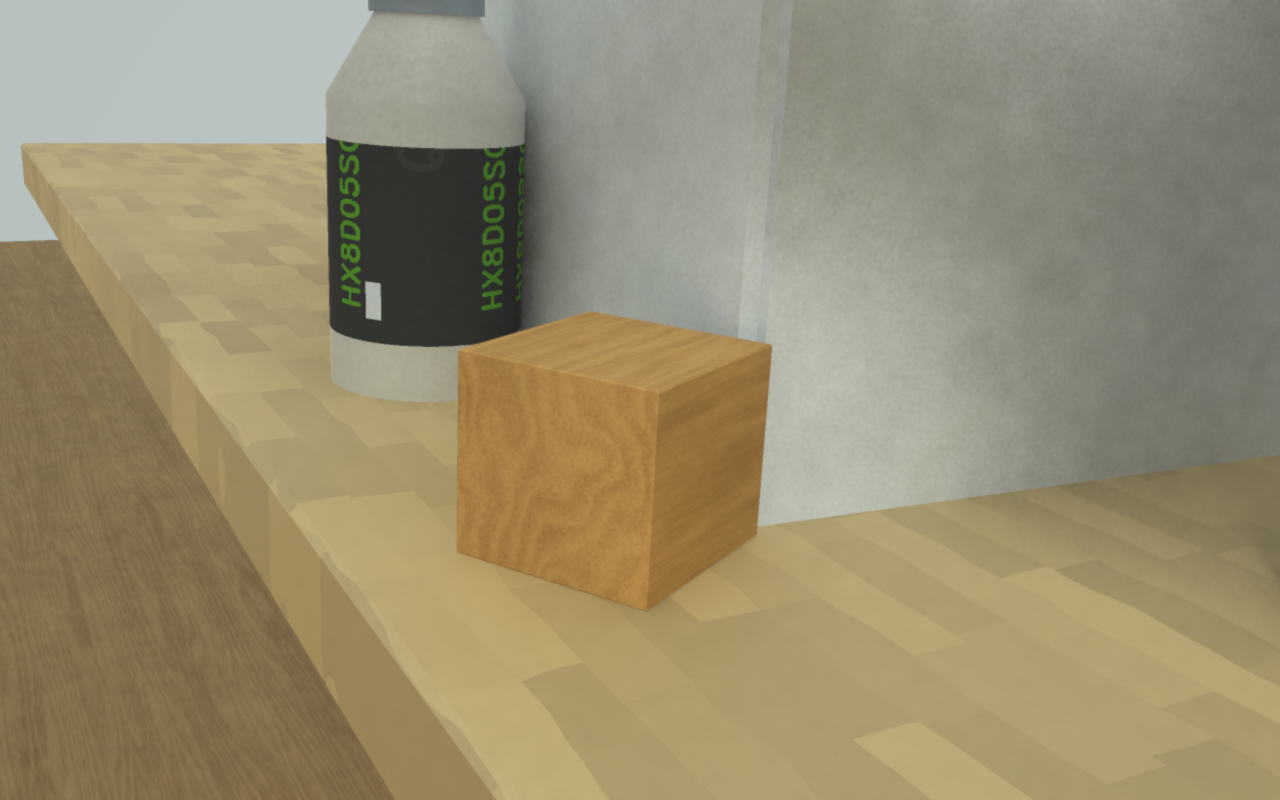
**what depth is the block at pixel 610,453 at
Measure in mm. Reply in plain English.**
Looks like 215 millimeters.

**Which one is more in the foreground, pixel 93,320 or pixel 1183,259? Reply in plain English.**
Pixel 1183,259, it seems.

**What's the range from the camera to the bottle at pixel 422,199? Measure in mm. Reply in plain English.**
The bottle at pixel 422,199 sits about 317 millimeters away.

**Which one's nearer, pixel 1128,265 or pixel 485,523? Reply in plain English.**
Pixel 485,523 is closest.

